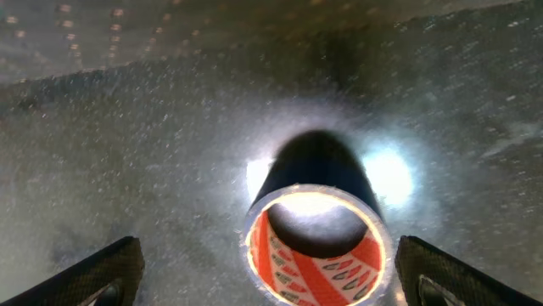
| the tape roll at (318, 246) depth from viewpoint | 7.8 inches |
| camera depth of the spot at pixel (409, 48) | 6.2 inches |
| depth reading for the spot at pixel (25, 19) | 7.9 inches |
